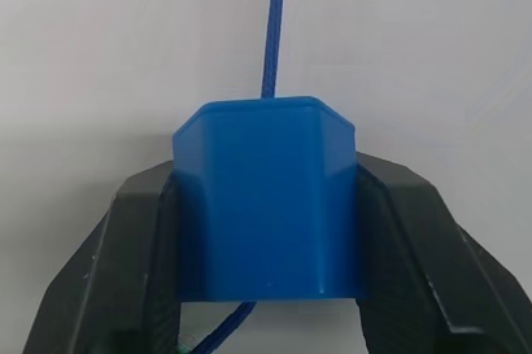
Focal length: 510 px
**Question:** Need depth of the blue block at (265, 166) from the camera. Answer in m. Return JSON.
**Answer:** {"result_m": 0.078}

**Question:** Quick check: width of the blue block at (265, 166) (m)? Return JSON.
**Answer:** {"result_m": 0.028}

